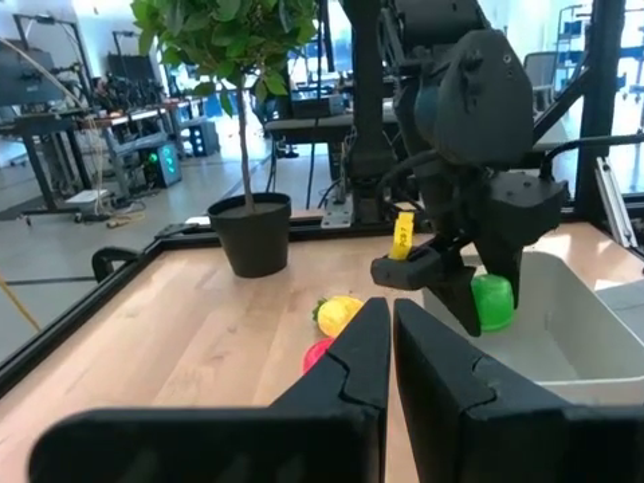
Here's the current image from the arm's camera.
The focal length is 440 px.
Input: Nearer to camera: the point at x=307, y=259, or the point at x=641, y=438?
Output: point at x=641, y=438
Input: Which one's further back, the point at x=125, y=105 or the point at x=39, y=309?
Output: point at x=125, y=105
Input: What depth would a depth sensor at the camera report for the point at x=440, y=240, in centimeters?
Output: 34.5
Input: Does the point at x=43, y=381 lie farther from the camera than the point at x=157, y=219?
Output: no
